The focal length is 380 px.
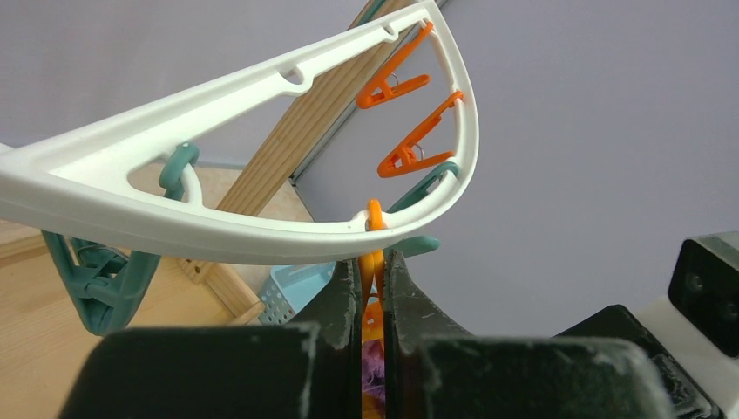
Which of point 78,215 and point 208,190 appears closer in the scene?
point 78,215

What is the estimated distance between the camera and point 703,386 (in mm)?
156

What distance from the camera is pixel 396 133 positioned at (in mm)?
862

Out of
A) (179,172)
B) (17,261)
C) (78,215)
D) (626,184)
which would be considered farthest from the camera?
(626,184)

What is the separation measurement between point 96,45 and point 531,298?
80.9 cm

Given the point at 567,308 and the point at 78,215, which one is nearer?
the point at 78,215

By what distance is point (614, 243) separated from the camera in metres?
0.64

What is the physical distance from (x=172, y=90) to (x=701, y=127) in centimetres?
85.0

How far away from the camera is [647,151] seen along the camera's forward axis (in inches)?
23.98

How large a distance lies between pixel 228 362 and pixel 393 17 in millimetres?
237

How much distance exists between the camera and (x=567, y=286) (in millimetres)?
678

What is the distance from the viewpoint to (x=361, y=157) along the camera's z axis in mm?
916

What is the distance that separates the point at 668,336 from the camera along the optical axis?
17.2 centimetres

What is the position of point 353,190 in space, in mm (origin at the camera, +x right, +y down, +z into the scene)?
(-55, -46, 931)

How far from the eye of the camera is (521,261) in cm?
71.9

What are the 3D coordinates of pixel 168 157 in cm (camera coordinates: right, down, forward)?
(-5.7, -1.4, 10.2)

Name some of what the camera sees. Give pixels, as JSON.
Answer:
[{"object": "hanger", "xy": [219, 231]}]

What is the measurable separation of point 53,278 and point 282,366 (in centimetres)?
55.3
